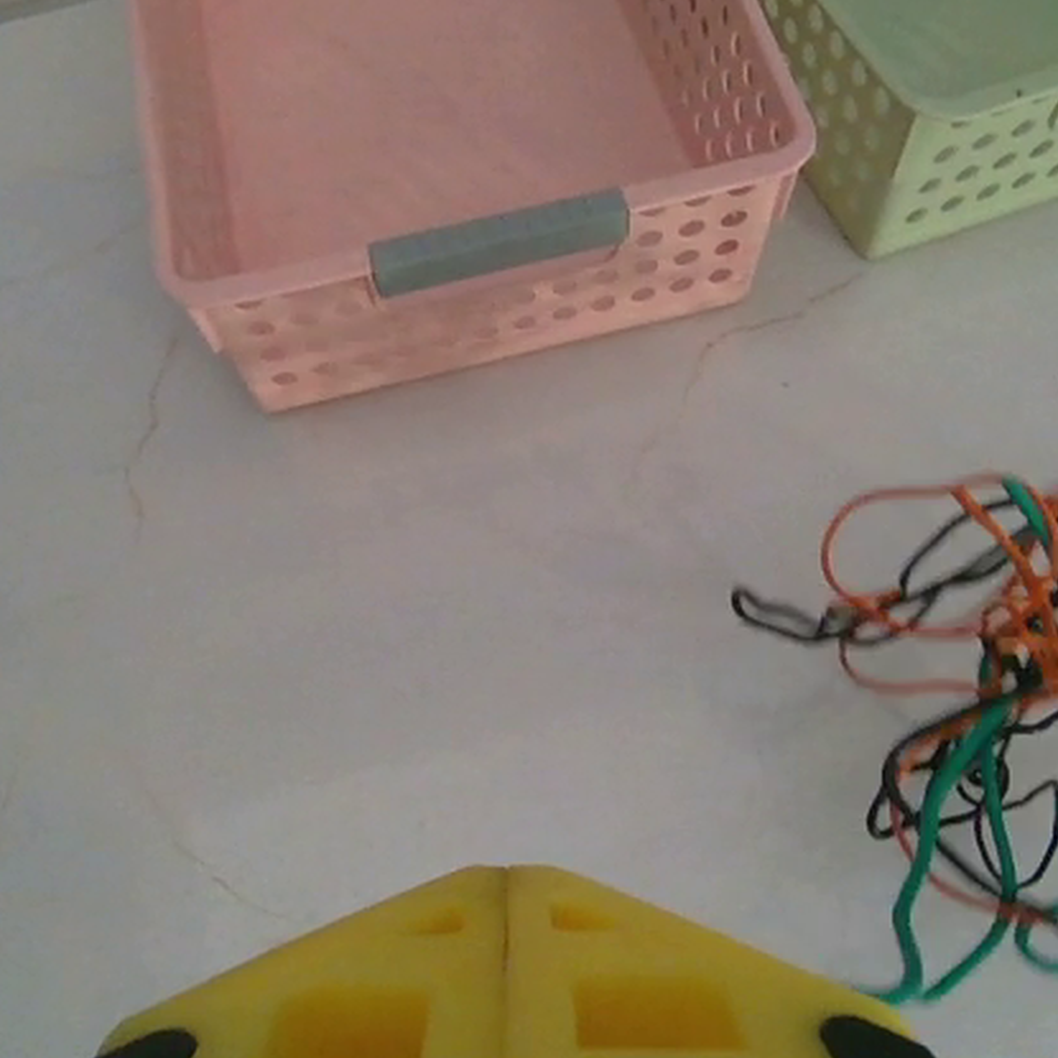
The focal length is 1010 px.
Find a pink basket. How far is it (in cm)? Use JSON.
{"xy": [437, 151], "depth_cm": 42.5}
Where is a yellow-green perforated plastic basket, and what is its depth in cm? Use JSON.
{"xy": [931, 49], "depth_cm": 42.5}
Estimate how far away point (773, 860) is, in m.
0.298
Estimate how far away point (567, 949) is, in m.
0.075
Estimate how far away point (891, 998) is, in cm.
27.8
